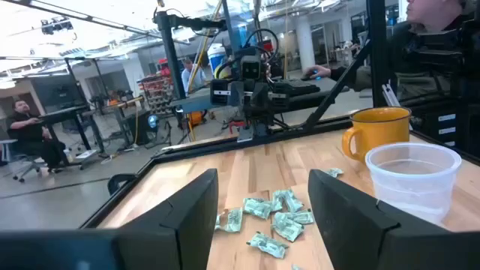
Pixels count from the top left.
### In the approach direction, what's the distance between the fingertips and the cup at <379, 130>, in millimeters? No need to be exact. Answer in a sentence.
The cup at <379, 130> is 266 millimeters ahead.

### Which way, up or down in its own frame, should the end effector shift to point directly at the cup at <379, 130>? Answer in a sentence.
It's down in the gripper's frame.

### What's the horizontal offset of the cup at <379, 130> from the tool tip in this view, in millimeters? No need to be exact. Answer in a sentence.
That's 205 millimeters right.

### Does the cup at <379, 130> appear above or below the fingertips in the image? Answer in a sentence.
The cup at <379, 130> appears above the fingertips in the image.

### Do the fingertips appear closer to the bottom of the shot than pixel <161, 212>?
No.

